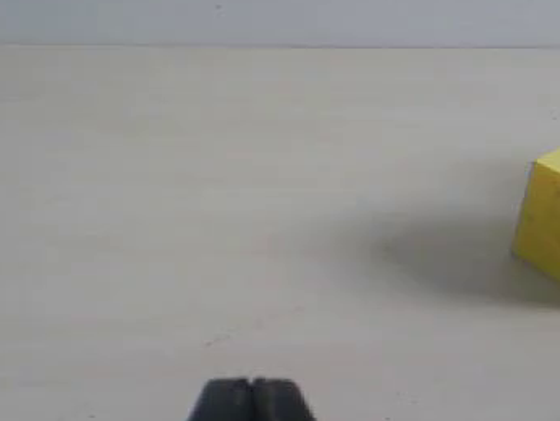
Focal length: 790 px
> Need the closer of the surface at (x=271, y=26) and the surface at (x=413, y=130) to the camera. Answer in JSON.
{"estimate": "surface at (x=413, y=130)"}
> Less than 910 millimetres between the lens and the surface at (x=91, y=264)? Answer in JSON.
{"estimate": true}
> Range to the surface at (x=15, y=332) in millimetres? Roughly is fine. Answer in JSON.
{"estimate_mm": 378}
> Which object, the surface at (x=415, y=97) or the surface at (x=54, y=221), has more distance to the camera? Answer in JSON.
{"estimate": "surface at (x=415, y=97)"}
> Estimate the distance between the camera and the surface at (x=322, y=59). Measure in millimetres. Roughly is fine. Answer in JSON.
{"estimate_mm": 650}
